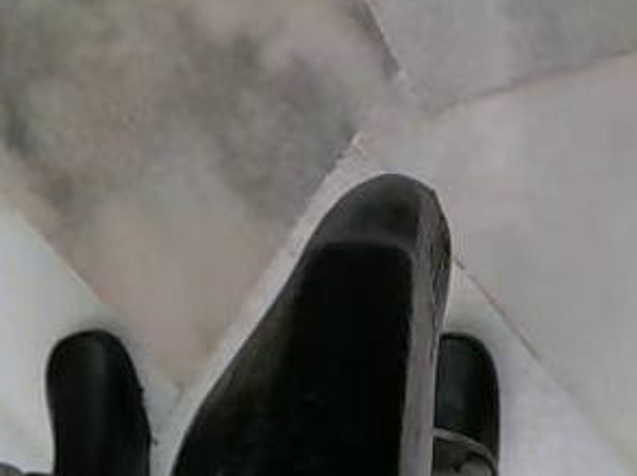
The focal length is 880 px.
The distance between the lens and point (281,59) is 68.3 cm.
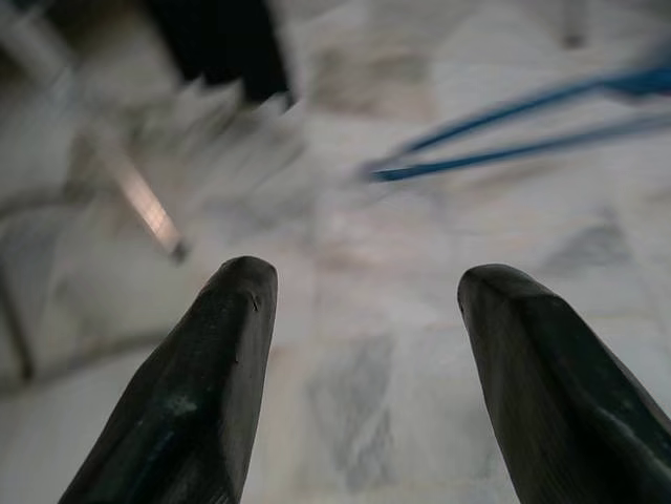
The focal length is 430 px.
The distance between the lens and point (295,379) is 77.6 cm.
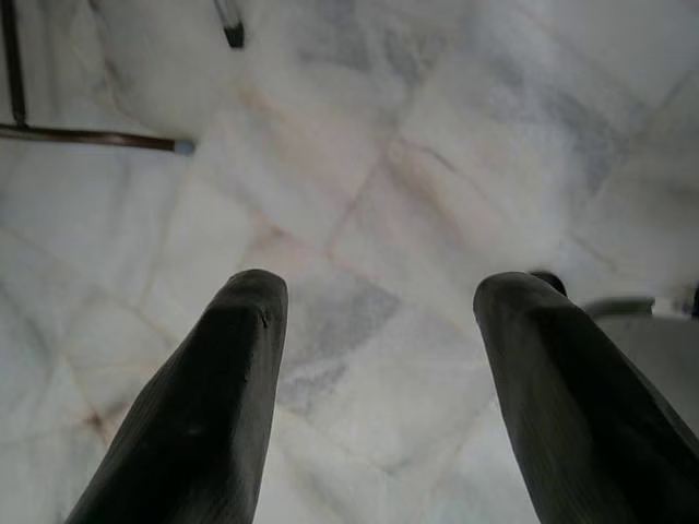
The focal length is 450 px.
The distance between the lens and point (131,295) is 79.4 cm.
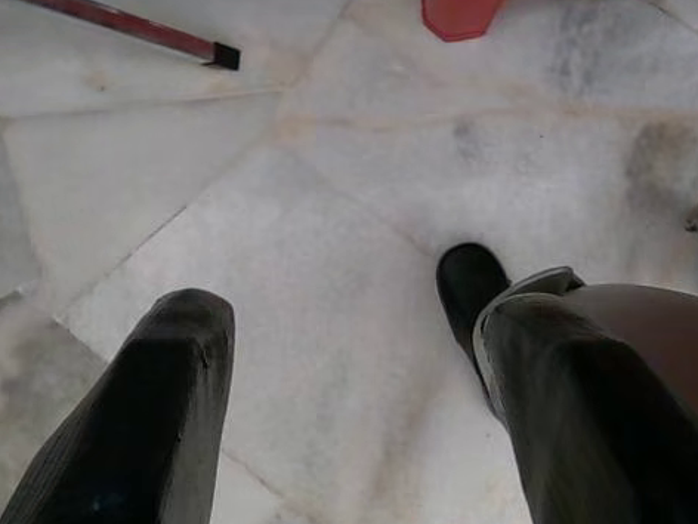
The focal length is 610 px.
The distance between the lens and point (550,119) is 62.0 cm.
